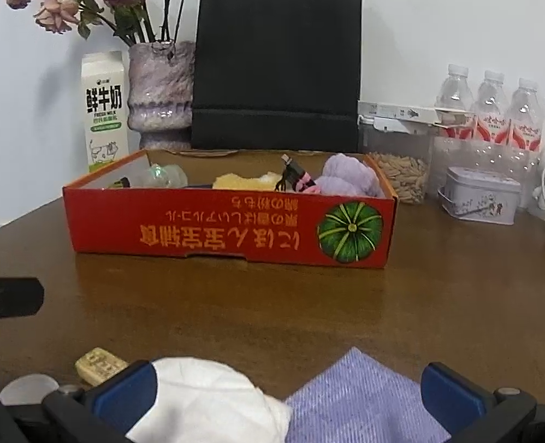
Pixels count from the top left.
[request] Could you estimate how far the spot at pixel (232, 7) is from the camera? (in m)
[reply] 0.551
[request] Order the spot at pixel (175, 85) and the spot at pixel (331, 174) by distance to the camera: which is closest?
[reply] spot at pixel (331, 174)
[request] farther from camera: the spot at pixel (258, 421) or the spot at pixel (501, 347)?
[reply] spot at pixel (501, 347)
[request] Is the spot at pixel (247, 323) nearer the camera than the spot at pixel (267, 383), or is it the reverse?
[reply] spot at pixel (267, 383)
